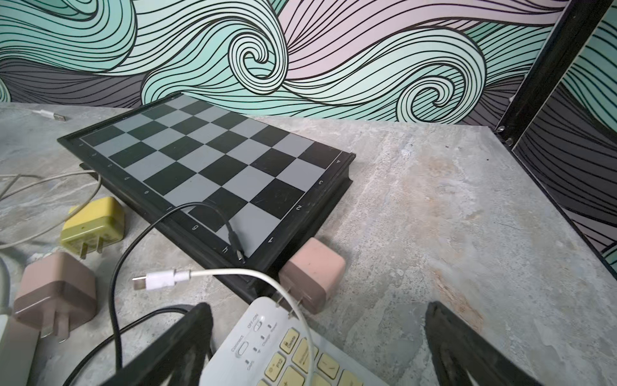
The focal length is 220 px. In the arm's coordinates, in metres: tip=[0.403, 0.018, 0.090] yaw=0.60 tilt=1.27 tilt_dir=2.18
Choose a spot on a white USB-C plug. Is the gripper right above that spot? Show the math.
White USB-C plug: pixel (154, 280)
Where the gripper would land: (316, 359)
Offset right in the picture: about -0.104 m
Offset up in the picture: about 0.027 m
Picture right, in the arm's axes = (cos(yaw), sin(yaw)) = (cos(0.60), sin(0.60)) = (0.825, 0.565)
Picture up, in the arm's axes = (-sin(yaw), cos(yaw)) = (-0.565, 0.825)
Move = offset right * picture right + offset up * picture up = -0.104 * (0.825, 0.565) + 0.027 * (-0.565, 0.825) = (-0.101, -0.036) m
Goal = tip + move = (0.403, 0.018) + (-0.101, -0.036) = (0.302, -0.018) m
Distance to move = sqrt((-0.101)^2 + (-0.036)^2) = 0.107 m
Lined up (within 0.02 m)? 0.107 >= 0.02, so no
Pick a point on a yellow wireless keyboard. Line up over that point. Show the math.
Yellow wireless keyboard: pixel (254, 334)
Where the gripper would land: (316, 359)
Offset right in the picture: about -0.049 m
Offset up in the picture: about 0.014 m
Picture right, in the arm's axes = (cos(yaw), sin(yaw)) = (cos(0.60), sin(0.60)) = (0.825, 0.565)
Picture up, in the arm's axes = (-sin(yaw), cos(yaw)) = (-0.565, 0.825)
Move = offset right * picture right + offset up * picture up = -0.049 * (0.825, 0.565) + 0.014 * (-0.565, 0.825) = (-0.048, -0.016) m
Goal = tip + move = (0.403, 0.018) + (-0.048, -0.016) = (0.355, 0.002) m
Distance to move = sqrt((-0.048)^2 + (-0.016)^2) = 0.051 m
Lined up before the move (within 0.02 m)? 0.051 >= 0.02, so no
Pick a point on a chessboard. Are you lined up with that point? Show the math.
Chessboard: pixel (207, 160)
Where the gripper would land: (316, 359)
Offset right in the picture: about -0.130 m
Offset up in the picture: about 0.173 m
Picture right, in the arm's axes = (cos(yaw), sin(yaw)) = (cos(0.60), sin(0.60)) = (0.825, 0.565)
Picture up, in the arm's axes = (-sin(yaw), cos(yaw)) = (-0.565, 0.825)
Move = offset right * picture right + offset up * picture up = -0.130 * (0.825, 0.565) + 0.173 * (-0.565, 0.825) = (-0.205, 0.069) m
Goal = tip + move = (0.403, 0.018) + (-0.205, 0.069) = (0.198, 0.087) m
Distance to move = sqrt((-0.205)^2 + 0.069^2) = 0.216 m
Lined up (within 0.02 m)? 0.216 >= 0.02, so no
